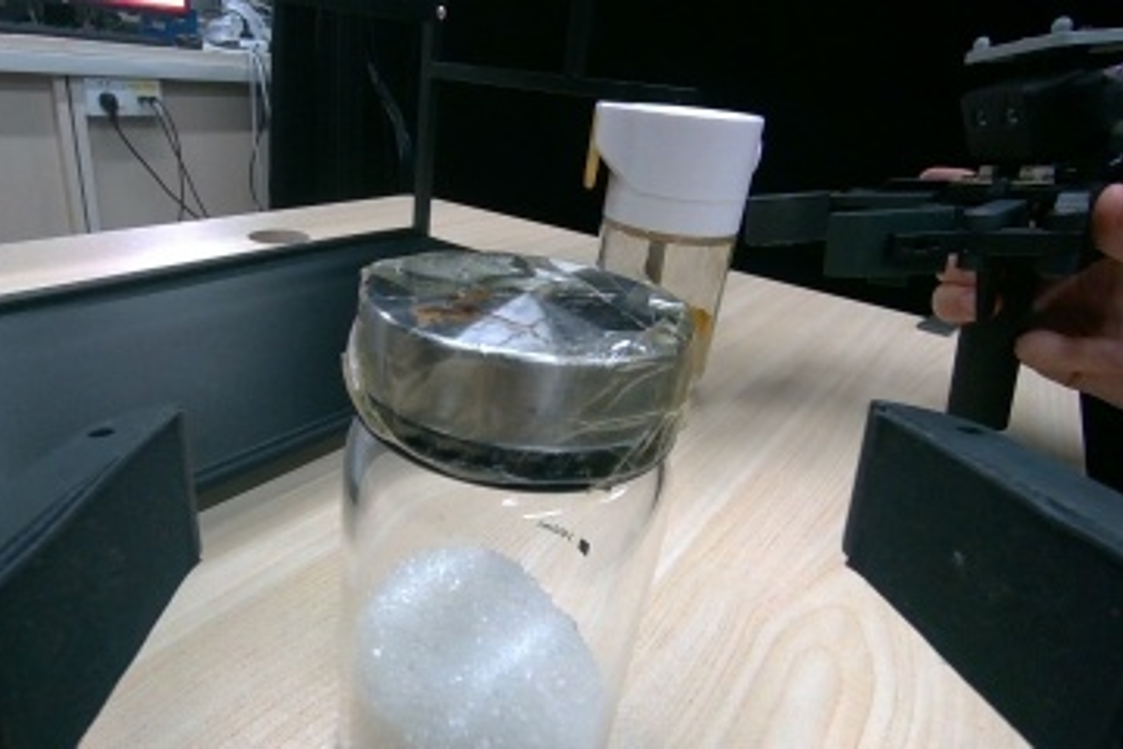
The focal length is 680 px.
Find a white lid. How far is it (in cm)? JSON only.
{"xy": [678, 151], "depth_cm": 27.4}
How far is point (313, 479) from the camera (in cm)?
25.4
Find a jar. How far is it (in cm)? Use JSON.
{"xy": [516, 354], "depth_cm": 9.3}
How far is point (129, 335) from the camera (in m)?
0.343
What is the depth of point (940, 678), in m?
0.191
